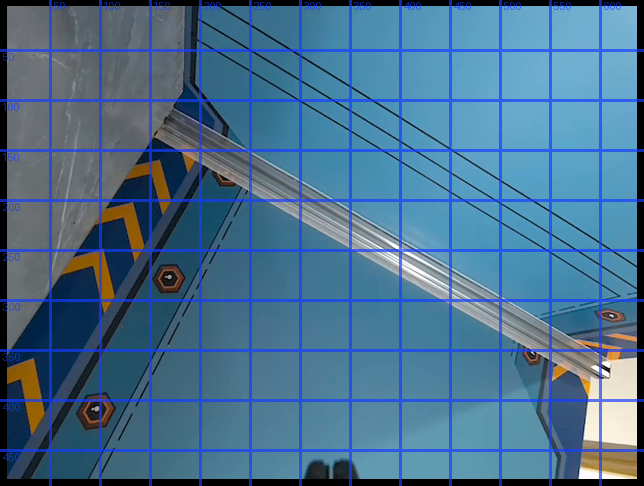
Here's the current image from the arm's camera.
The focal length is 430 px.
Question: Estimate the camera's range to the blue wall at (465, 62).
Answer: 0.444m

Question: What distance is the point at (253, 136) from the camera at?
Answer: 0.712m

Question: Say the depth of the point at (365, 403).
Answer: 0.725m

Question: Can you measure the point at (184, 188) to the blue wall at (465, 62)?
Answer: 0.491m

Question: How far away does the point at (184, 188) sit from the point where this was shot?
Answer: 0.737m

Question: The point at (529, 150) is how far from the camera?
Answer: 0.506m

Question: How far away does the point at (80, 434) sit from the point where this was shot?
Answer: 0.597m

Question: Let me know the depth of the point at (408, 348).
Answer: 0.777m

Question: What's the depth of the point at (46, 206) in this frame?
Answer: 0.435m

